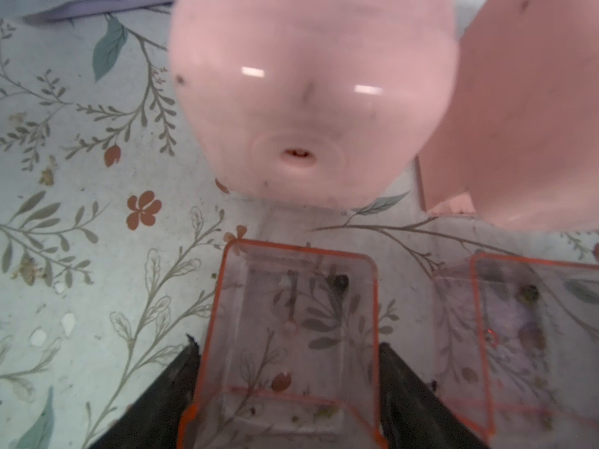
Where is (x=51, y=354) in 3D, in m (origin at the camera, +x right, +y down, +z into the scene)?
(-0.098, 0.048, 0.095)

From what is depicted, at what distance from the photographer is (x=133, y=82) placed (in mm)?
128

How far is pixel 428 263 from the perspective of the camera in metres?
0.117

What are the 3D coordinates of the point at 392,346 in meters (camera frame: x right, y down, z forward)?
(0.038, 0.047, 0.107)

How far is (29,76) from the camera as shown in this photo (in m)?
0.124

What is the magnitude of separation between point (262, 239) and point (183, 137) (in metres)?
0.063

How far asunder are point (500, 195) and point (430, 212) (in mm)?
43

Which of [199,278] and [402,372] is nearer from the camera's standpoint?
[402,372]

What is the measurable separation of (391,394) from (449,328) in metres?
0.040

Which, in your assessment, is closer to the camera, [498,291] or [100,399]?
[100,399]

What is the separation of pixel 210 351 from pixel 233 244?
4.1cm

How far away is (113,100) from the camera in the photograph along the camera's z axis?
12.5cm

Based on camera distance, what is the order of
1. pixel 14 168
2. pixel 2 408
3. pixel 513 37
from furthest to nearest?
pixel 14 168, pixel 2 408, pixel 513 37

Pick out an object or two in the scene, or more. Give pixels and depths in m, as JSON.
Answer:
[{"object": "pink sharpener", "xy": [304, 97], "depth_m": 0.046}]

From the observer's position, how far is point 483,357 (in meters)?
0.109

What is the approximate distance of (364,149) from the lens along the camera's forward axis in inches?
2.20

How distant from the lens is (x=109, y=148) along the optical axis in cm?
11.8

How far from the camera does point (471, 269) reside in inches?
4.63
